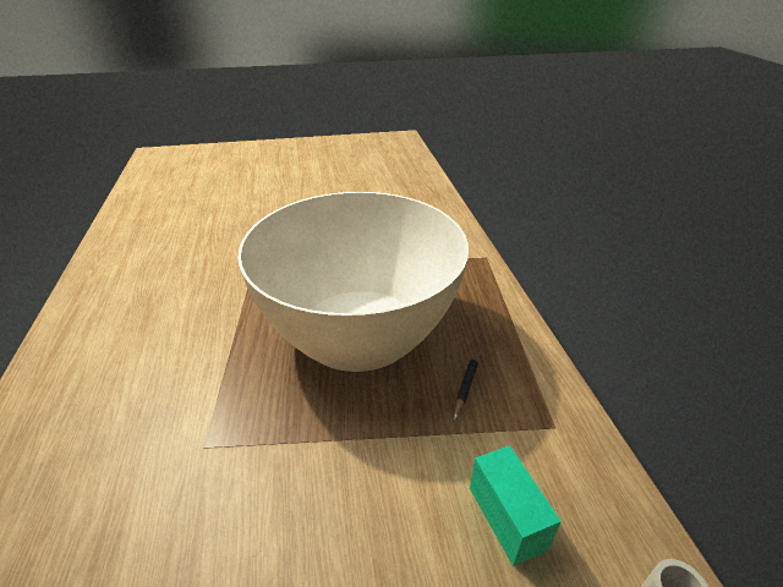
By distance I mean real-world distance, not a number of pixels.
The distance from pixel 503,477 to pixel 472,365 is 17.1 cm.
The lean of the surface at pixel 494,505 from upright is 1 deg.
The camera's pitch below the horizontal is 38 deg.
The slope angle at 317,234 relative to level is 72 deg.
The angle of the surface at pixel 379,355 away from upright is 26 deg.
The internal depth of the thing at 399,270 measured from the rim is 12.7 cm.
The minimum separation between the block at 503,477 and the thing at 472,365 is 7.1 cm.
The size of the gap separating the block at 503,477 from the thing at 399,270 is 13.5 cm.
